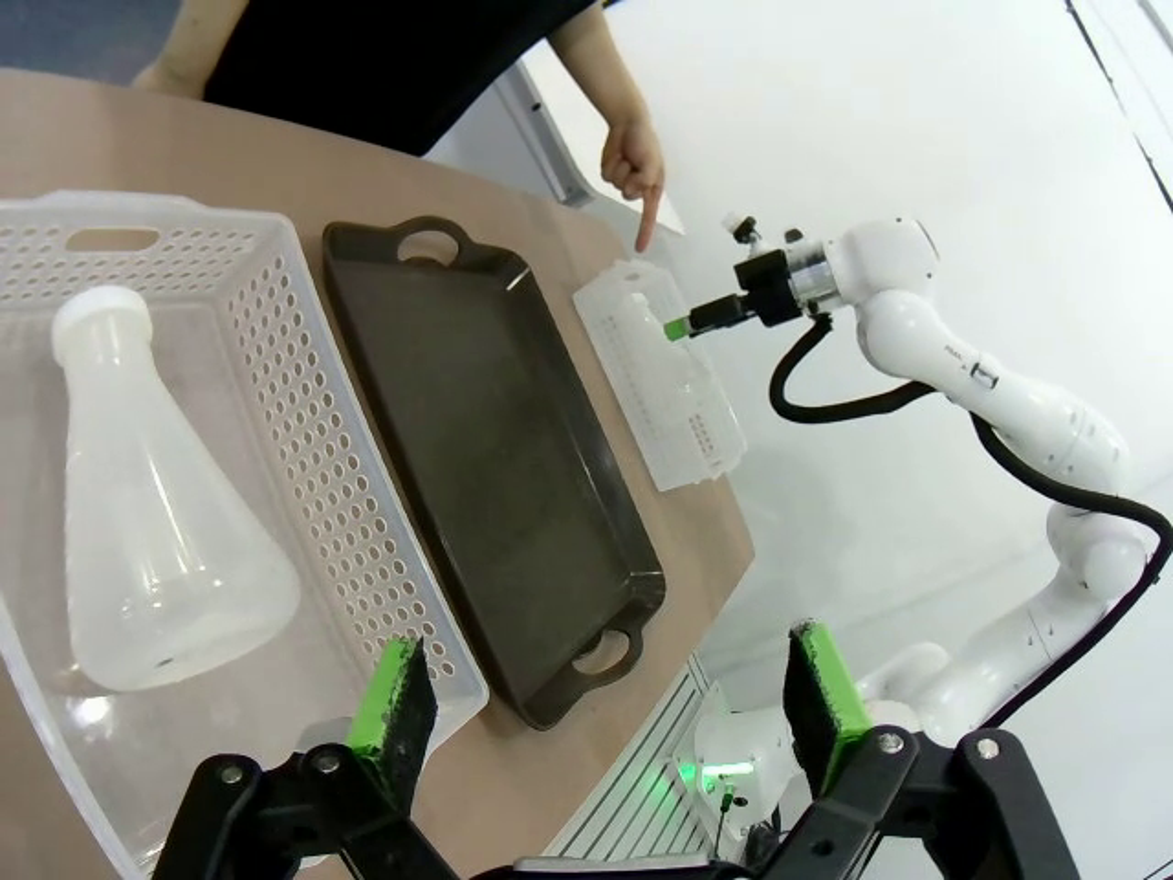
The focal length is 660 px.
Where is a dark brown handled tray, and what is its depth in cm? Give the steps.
Position in the image: (495, 477)
Edge pixels: (397, 226), (600, 686)
Size in pixels = √((600 − 397)² + (686 − 226)²) = 503 px
Real size ≈ 39.7 cm
Distance from the camera = focal length × real size / size in pixels = 660 × 39.7 / 503 = 52.1 cm
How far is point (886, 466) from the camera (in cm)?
160.6
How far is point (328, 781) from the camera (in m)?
0.086
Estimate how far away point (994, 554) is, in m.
1.560
